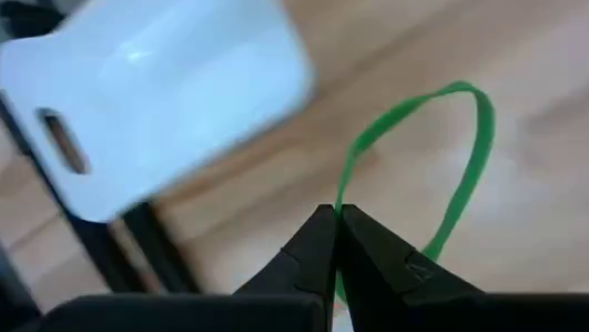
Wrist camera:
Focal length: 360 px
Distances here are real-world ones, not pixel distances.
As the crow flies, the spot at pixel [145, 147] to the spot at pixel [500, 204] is 29.7 centimetres.
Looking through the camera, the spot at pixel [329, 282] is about 6.5 centimetres away.
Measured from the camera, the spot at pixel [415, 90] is 26.1 centimetres away.
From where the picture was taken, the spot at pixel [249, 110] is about 29.7 centimetres away.
